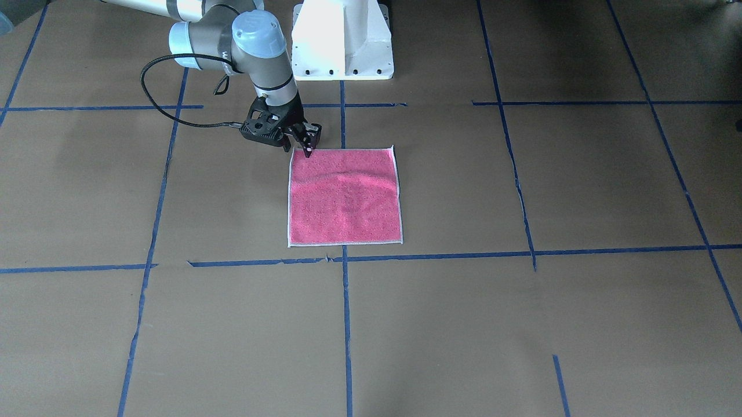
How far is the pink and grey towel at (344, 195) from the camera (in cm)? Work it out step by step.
True size ≈ 24.5 cm
Edge pixels: (289, 197), (399, 193)
Size in pixels = √((399 − 289)² + (197 − 193)²) = 110 px
Focal length ≈ 400 px
Depth = focal length × true size ÷ size in pixels = 400 × 24.5 ÷ 110 = 89.1 cm
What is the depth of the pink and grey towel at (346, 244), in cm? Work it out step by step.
True size ≈ 24.2 cm
Edge pixels: (288, 247), (403, 242)
Size in pixels = √((403 − 288)² + (247 − 242)²) = 115 px
Depth = focal length × true size ÷ size in pixels = 400 × 24.2 ÷ 115 = 84.2 cm
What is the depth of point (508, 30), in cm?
112.7
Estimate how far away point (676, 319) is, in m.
0.812
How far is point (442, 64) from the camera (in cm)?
107.0
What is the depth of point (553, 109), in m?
1.017
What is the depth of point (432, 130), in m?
0.977
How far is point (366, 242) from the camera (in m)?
0.847
